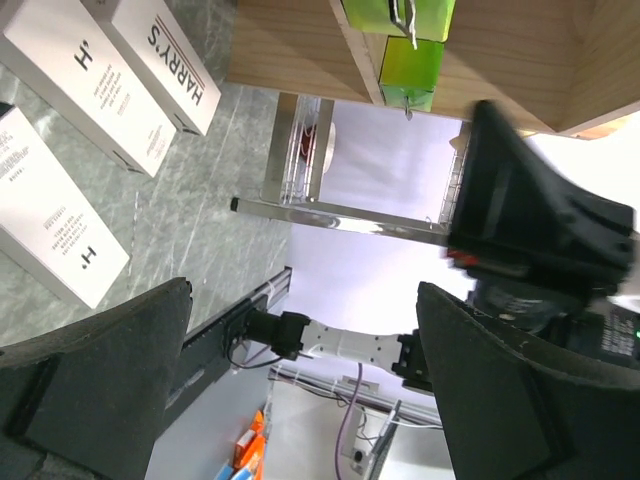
[request] Guess how far pixel x=283, y=236 is from the lens. Reply in plain English.
[reply] From where the picture was taken, pixel x=283, y=236 is about 37.2 inches away.
[request] Quick one: depth of pixel x=295, y=321? Reply in plain English.
[reply] The camera sees pixel x=295, y=321 at a depth of 29.8 inches.
[request] Quick sanity check: pixel x=612, y=19 more than 10 inches out from the camera? True or false?
[reply] true
[request] Which is nearer in depth, pixel x=419, y=215 or pixel x=355, y=37? Reply in plain English.
[reply] Between pixel x=419, y=215 and pixel x=355, y=37, the one closer to the camera is pixel x=355, y=37.
